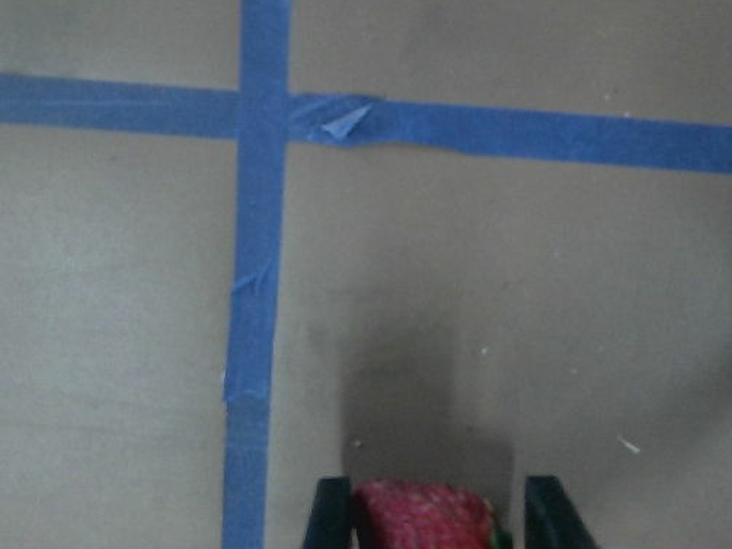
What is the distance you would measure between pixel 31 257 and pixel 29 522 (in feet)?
0.210

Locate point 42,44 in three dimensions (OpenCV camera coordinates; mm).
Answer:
(-66, -47, 140)

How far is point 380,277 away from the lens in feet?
0.486

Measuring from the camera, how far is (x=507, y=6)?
13.7 centimetres

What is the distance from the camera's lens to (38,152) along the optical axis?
14.4cm

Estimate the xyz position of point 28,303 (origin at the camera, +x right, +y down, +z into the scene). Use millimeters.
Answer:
(-74, 6, 151)

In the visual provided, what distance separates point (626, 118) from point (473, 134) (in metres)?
0.032

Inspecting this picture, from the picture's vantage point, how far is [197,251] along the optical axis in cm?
14.8

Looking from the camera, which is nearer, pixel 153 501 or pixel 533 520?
pixel 533 520

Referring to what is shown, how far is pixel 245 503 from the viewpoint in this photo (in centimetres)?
16.0

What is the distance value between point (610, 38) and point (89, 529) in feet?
0.527

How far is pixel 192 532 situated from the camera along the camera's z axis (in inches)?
6.35

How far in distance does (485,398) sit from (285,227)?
0.059 m

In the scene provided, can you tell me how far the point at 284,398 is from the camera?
15.4 centimetres

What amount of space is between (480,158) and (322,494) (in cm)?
7.7

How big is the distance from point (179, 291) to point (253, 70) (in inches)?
1.98

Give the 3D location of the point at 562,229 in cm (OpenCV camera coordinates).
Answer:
(4.3, -1.0, 14.5)

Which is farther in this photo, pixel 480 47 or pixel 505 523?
pixel 505 523

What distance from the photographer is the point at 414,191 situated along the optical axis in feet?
0.474

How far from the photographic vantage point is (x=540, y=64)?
0.456ft
